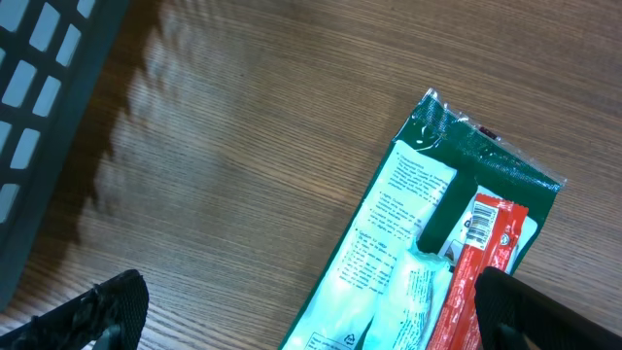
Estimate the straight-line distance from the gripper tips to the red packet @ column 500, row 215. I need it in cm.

20.0

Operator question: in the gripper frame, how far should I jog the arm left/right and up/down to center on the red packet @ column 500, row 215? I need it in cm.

right by 14.2; down by 5.8

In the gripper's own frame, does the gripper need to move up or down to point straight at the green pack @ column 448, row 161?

down

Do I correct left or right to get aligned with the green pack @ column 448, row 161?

right

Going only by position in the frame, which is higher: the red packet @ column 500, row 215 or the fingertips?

the red packet @ column 500, row 215

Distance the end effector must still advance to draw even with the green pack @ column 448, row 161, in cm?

15.9

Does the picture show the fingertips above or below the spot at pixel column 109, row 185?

below

